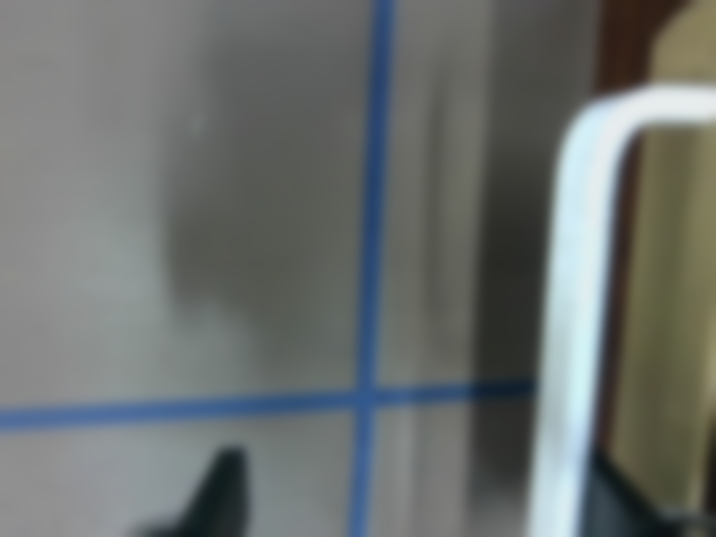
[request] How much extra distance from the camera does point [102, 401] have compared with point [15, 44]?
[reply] Roughly 0.033m
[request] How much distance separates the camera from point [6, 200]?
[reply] Roughly 0.215m
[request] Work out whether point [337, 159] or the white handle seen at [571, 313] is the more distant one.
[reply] Point [337, 159]
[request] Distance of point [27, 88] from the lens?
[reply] Roughly 0.210m
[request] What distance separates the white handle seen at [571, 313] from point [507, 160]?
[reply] Roughly 0.157m
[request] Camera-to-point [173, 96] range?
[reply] Roughly 0.226m
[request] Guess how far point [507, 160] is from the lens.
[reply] Roughly 0.275m
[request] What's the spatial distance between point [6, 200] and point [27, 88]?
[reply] Roughly 0.047m
